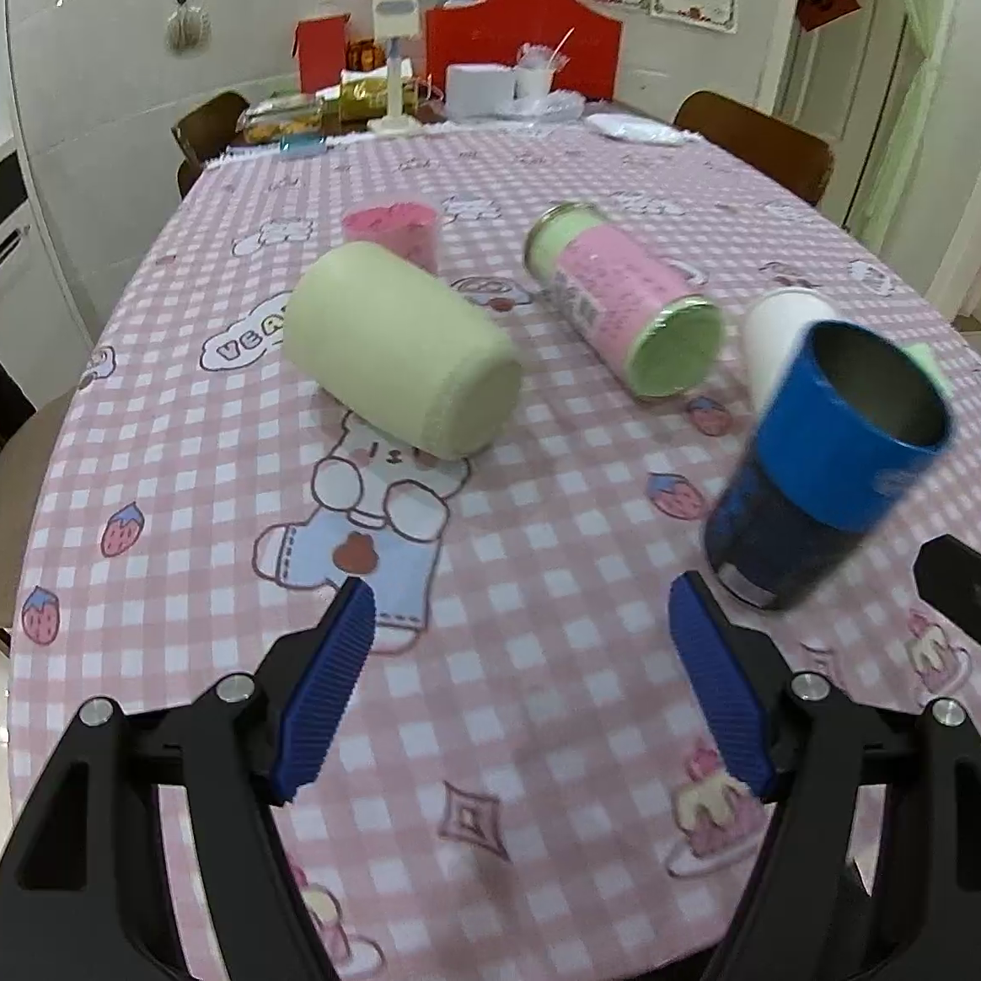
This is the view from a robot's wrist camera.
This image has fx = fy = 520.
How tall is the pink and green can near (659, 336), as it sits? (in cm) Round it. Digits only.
7
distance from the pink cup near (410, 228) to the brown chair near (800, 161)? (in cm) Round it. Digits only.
82
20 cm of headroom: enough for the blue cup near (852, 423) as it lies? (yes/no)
yes
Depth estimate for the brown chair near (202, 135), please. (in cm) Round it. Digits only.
58
